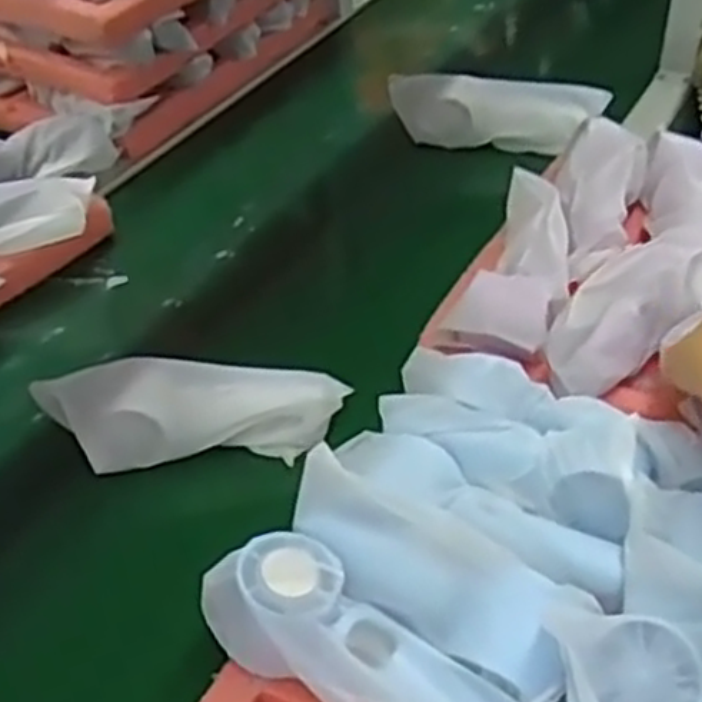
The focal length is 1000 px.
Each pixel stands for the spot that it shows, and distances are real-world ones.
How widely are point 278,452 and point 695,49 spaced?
0.719 meters

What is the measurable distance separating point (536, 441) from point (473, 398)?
5.6cm

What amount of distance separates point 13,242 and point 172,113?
1.045 ft

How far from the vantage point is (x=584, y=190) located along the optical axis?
795mm

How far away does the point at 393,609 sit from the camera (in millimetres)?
506

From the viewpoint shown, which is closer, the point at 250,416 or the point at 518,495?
the point at 518,495

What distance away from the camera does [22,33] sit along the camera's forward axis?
3.318ft

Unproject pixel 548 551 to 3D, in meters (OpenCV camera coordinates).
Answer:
(0.107, 0.109, 0.544)

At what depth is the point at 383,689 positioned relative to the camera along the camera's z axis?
0.475 meters

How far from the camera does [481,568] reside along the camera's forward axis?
0.507 meters

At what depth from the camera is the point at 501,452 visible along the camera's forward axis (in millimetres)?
583

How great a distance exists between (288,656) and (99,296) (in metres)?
0.482

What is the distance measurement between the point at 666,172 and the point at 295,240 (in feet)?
1.948

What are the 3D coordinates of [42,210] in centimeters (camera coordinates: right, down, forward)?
(-26.4, -12.0, 84.3)

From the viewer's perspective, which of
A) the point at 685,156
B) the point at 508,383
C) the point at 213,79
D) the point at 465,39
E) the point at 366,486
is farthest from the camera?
the point at 465,39

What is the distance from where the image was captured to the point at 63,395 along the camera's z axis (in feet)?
2.128

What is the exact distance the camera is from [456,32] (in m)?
2.310

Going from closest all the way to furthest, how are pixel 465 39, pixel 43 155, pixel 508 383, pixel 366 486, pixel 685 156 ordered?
1. pixel 366 486
2. pixel 508 383
3. pixel 685 156
4. pixel 43 155
5. pixel 465 39

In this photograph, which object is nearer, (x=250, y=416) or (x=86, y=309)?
(x=250, y=416)

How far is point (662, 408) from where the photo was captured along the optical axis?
65.1 cm

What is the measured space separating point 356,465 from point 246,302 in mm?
736

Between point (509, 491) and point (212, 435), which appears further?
point (212, 435)

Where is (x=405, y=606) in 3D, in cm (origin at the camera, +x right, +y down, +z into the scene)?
(2.8, 13.0, 50.5)
